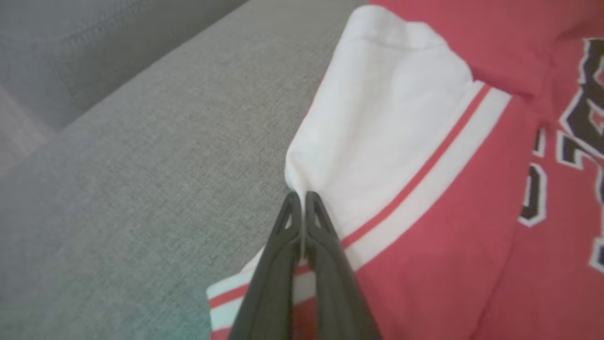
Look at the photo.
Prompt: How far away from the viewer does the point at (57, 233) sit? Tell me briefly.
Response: That's 0.105 m.

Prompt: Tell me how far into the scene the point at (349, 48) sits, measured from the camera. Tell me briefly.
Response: The point at (349, 48) sits about 0.141 m away.

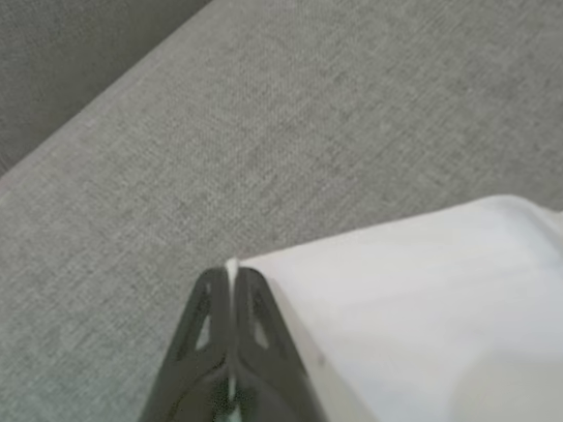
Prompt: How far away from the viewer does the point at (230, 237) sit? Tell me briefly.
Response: That's 0.112 m.

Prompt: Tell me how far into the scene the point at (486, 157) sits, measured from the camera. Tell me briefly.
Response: The point at (486, 157) sits about 0.118 m away.

